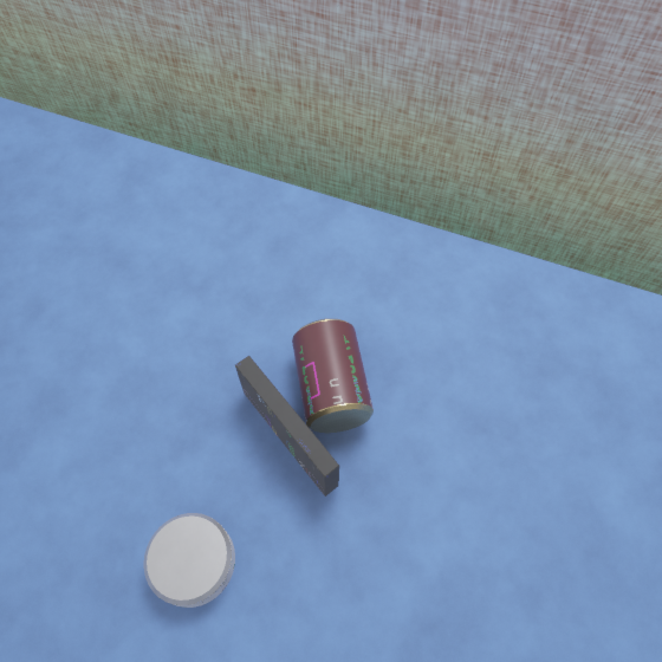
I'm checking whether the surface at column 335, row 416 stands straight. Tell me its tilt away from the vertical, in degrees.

1°.

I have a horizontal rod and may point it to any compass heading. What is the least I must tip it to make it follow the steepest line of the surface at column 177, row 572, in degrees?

0°.

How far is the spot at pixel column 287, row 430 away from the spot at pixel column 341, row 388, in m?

0.07 m.

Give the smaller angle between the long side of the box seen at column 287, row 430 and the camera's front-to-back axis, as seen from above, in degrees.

39°.

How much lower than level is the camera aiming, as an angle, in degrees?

61°.

